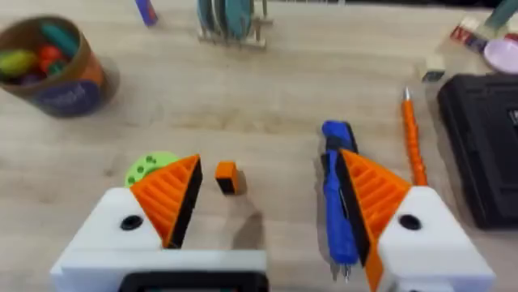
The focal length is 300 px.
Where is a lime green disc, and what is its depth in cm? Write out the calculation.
Pixel: (157, 159)
Edges: (126, 177), (169, 152)
Span in pixels = sqrt((169 - 126)^2 + (177 - 152)^2) = 50 px
Real span: about 6.9 cm
Depth = focal length * real span / span in pixels = 300 * 6.9 / 50 = 41.4 cm
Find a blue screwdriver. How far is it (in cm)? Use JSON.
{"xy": [337, 130], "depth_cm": 43.4}
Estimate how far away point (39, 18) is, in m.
0.457
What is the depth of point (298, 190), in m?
0.431
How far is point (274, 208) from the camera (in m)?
0.421
